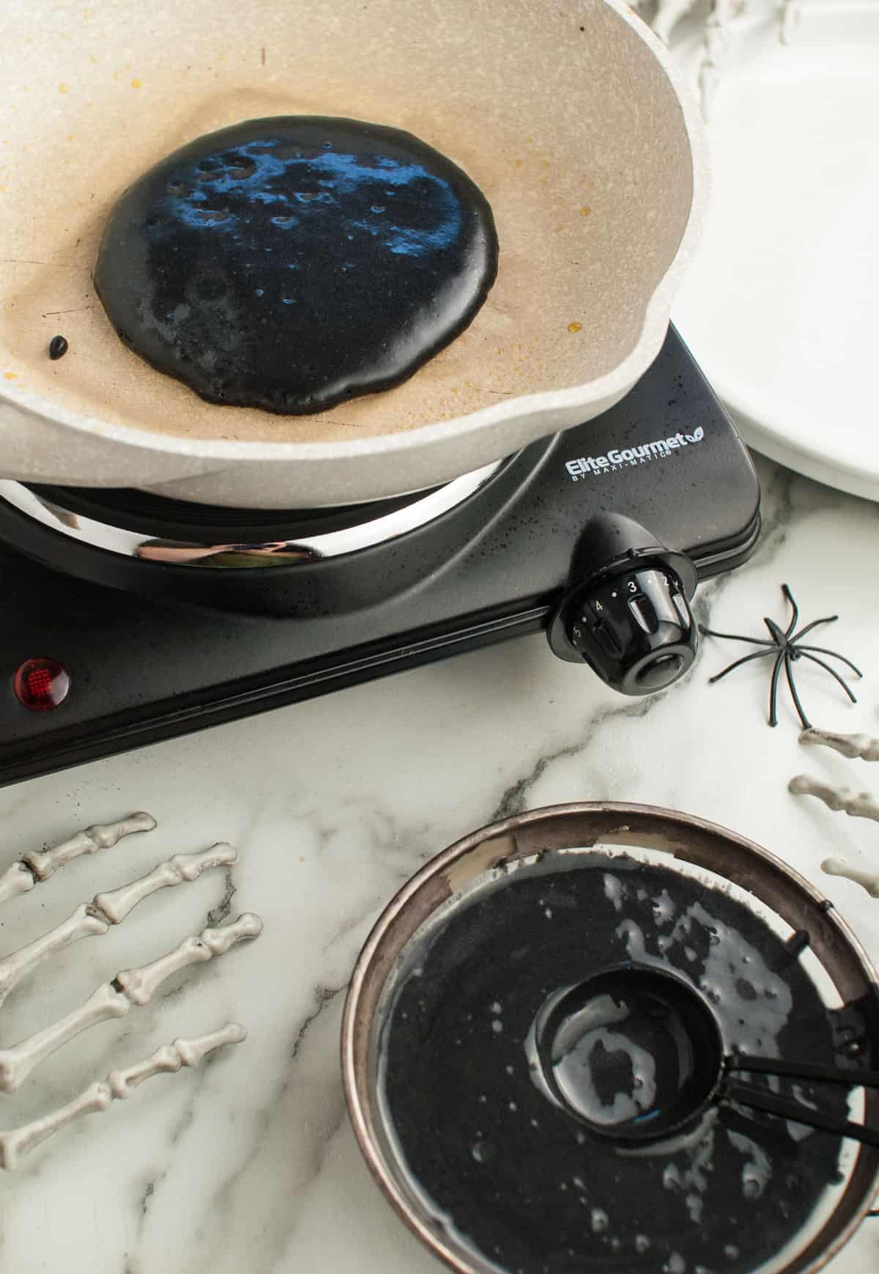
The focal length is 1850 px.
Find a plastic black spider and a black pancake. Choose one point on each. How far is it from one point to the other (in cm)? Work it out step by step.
Plastic black spider: at (786, 656), depth ≈ 54.1 cm
Black pancake: at (297, 262), depth ≈ 47.1 cm
Difference across the image ≈ 17.1 cm
Depth difference = 54.1 - 47.1 = 7.0 cm
Total distance = √(difference across the image² + depth difference²) = √(17.1² + 7.0²) = 18.5 cm
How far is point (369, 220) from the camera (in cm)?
48.0
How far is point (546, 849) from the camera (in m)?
0.475
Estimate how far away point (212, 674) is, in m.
0.484
